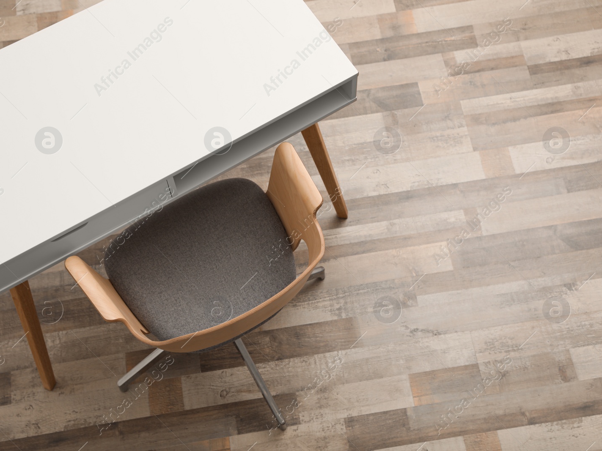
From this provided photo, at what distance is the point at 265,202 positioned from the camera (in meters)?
1.68

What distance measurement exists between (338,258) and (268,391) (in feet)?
1.93

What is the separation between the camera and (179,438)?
1.93 meters

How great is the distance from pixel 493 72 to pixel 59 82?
5.89 feet

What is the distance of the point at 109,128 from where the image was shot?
1476 millimetres

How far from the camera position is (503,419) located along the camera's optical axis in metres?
1.94

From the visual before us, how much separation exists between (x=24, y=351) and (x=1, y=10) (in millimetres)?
1571

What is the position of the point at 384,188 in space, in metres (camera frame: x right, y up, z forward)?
(0.35, 0.16, 2.21)

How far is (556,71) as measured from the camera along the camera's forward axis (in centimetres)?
236

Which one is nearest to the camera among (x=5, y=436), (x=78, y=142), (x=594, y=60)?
(x=78, y=142)

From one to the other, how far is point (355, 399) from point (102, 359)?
0.97 meters

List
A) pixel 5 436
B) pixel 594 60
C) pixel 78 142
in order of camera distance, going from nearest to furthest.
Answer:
1. pixel 78 142
2. pixel 5 436
3. pixel 594 60

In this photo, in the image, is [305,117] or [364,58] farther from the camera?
[364,58]

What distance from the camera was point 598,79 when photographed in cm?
235

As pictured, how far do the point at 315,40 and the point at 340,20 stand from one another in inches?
39.7

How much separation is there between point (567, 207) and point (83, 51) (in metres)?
1.91

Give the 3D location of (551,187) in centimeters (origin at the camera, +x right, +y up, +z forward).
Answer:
(105, 16, 221)

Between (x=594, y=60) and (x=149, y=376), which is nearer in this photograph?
(x=149, y=376)

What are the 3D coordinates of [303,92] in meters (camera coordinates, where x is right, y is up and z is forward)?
(0.01, 0.38, 1.49)

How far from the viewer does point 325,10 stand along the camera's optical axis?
2.45 meters

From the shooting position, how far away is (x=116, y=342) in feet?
6.65

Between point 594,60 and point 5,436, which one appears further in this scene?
point 594,60

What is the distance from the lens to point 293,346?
2025 mm
